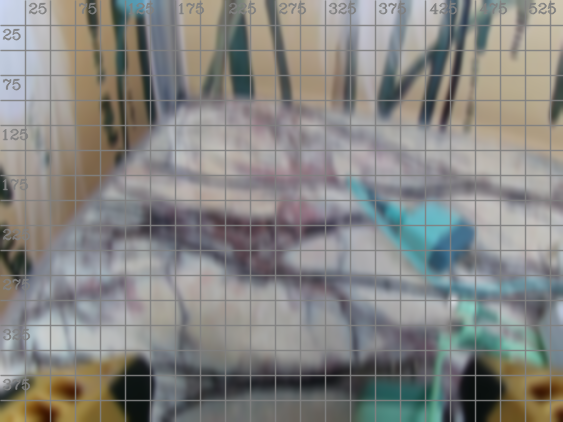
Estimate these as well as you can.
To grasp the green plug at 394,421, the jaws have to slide right.
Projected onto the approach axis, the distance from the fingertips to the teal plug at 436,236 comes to 12.7 centimetres.
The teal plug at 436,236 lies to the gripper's right.
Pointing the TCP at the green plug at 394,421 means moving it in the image down.
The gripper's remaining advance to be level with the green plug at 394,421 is 1.6 centimetres.
